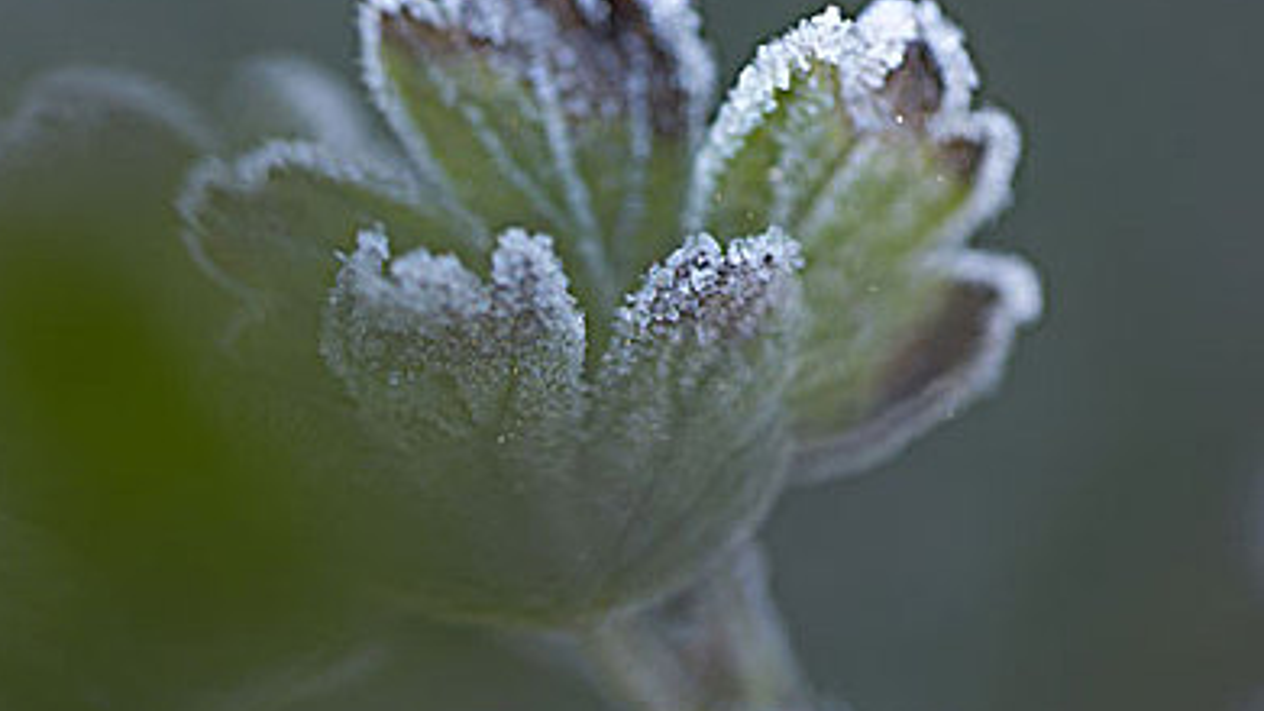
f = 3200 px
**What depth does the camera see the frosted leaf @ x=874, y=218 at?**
0.11 m from the camera.

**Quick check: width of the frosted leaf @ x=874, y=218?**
Looks like 0.01 m.

